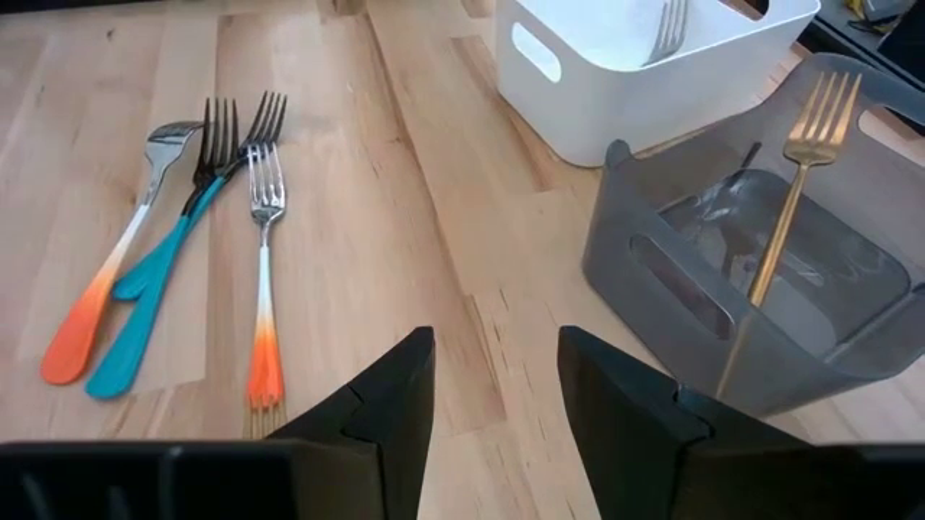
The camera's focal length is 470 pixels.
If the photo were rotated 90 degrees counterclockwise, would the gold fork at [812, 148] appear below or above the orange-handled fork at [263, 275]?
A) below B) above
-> B
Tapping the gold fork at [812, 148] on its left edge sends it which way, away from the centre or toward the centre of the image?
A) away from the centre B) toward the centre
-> A
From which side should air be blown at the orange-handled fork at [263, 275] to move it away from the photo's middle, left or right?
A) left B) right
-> B
